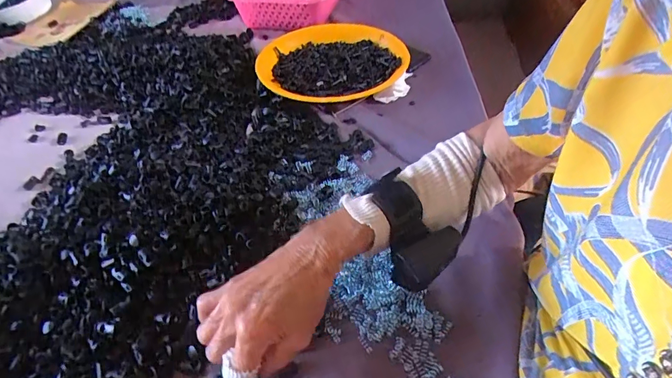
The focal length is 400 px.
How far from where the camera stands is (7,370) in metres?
0.361

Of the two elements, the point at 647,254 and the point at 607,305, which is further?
the point at 607,305

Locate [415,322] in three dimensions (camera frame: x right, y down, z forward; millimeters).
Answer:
(74, 125, 380)

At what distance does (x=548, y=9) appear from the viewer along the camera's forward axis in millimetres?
1616

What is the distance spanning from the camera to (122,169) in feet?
1.641

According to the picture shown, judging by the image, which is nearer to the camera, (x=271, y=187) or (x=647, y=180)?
(x=647, y=180)

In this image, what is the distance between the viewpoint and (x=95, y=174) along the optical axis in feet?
1.656

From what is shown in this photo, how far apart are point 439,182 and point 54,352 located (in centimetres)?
38.4

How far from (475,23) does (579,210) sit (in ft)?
4.925

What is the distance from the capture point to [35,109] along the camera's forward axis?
700 millimetres

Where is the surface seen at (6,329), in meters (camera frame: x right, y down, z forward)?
(-0.306, 0.130, 0.376)

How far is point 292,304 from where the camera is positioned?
294 mm

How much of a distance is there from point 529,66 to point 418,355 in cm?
167.9

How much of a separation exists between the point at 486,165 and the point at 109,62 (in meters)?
0.675

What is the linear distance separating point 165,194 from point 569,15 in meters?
1.732

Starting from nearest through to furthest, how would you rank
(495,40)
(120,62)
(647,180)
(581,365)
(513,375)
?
(647,180)
(581,365)
(513,375)
(120,62)
(495,40)

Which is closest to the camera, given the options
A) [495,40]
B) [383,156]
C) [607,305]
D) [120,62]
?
[607,305]

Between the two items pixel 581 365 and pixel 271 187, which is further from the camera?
pixel 271 187

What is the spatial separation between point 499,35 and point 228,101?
1.375 metres

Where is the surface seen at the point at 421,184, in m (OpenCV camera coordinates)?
(0.077, -0.004, 0.365)

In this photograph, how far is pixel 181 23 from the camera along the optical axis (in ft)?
2.992

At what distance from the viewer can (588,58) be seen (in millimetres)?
260

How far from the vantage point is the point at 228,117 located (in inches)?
24.77
